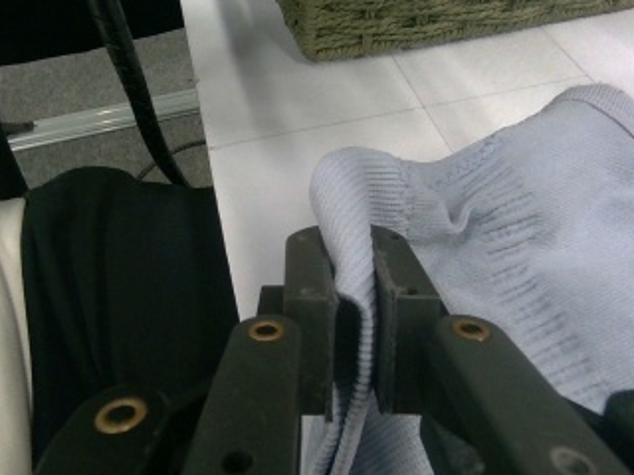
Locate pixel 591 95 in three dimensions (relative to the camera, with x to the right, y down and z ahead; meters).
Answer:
(0.092, -0.048, 0.147)

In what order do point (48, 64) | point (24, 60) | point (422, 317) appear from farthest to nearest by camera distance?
1. point (48, 64)
2. point (24, 60)
3. point (422, 317)

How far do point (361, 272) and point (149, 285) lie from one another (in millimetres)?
178

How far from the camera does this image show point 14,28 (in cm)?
99.6

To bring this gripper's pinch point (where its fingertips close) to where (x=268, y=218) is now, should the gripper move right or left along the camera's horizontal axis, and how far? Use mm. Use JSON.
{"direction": "left", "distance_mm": 25}

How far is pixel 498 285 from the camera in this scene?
13.5 cm

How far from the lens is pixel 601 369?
117 mm

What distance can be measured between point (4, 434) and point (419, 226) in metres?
0.18

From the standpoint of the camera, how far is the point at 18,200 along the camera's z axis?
27.1 cm

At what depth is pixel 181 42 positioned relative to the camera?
1298 millimetres

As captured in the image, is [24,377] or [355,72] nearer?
[24,377]

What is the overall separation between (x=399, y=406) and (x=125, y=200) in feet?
0.78

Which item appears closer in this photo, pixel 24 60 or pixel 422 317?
pixel 422 317

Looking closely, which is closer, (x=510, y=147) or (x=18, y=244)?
(x=510, y=147)

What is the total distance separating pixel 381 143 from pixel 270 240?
7.2cm

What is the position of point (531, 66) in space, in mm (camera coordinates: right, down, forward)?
(115, -92, 232)

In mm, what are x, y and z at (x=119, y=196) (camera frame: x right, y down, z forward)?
(-125, -26, 267)

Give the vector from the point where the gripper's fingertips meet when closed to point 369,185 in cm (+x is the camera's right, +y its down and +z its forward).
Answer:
(0.9, -2.0, 0.5)

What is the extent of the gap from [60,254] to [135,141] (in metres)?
0.95

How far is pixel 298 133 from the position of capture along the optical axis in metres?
0.20

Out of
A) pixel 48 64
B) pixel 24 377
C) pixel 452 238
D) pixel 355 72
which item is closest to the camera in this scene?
pixel 452 238

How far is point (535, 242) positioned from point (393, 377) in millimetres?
84

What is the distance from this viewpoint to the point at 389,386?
7.6 cm

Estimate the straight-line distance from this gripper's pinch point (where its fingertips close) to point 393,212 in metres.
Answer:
0.02

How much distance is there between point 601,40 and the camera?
245mm

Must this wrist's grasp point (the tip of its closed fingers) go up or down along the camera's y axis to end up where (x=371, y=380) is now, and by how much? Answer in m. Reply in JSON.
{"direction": "down", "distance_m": 0.021}

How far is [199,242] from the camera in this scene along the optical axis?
0.823 ft
